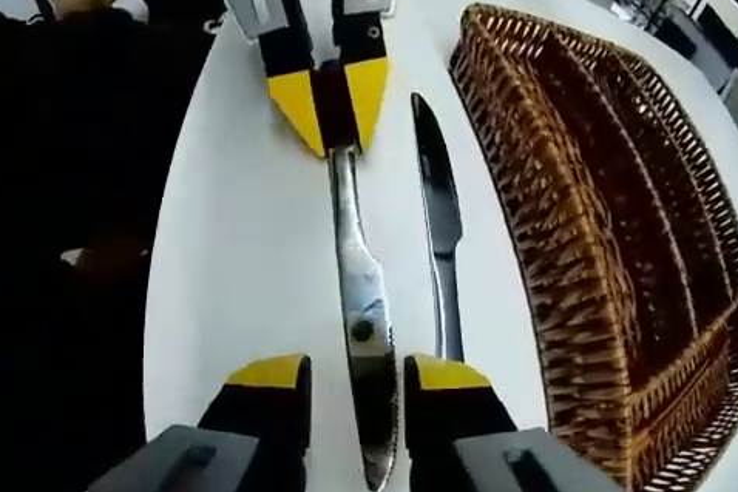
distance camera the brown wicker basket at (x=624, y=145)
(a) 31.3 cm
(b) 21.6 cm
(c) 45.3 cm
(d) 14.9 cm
d
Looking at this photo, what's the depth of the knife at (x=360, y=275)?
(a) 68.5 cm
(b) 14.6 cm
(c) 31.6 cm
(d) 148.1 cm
b
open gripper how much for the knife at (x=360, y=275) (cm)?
2.0 cm
